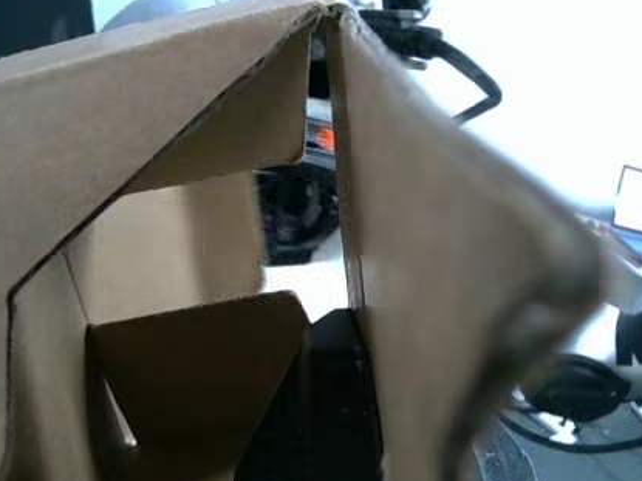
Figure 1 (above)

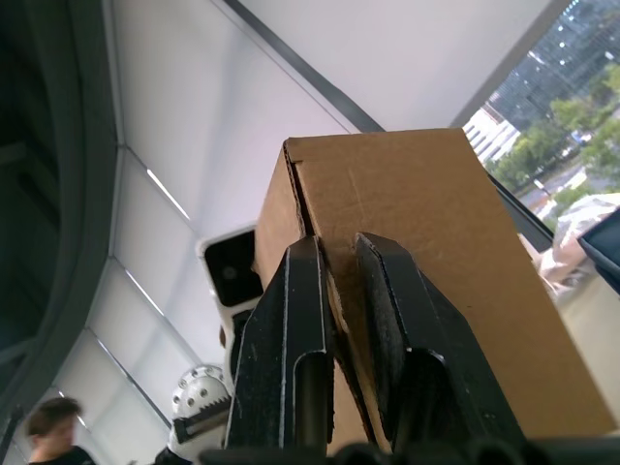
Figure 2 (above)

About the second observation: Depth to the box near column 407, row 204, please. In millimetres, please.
Approx. 115mm
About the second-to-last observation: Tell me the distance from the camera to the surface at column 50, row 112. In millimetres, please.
Approx. 55mm
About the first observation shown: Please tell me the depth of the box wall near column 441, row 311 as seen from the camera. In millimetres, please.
Approx. 59mm
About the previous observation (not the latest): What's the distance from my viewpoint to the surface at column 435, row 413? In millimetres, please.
Approx. 57mm
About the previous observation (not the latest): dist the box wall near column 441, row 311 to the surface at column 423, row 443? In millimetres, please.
Approx. 13mm
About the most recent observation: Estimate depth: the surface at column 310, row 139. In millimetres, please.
Approx. 121mm
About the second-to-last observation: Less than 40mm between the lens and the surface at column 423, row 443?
No
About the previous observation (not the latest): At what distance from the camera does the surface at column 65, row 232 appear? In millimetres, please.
Approx. 57mm
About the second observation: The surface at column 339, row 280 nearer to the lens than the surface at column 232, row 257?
Yes
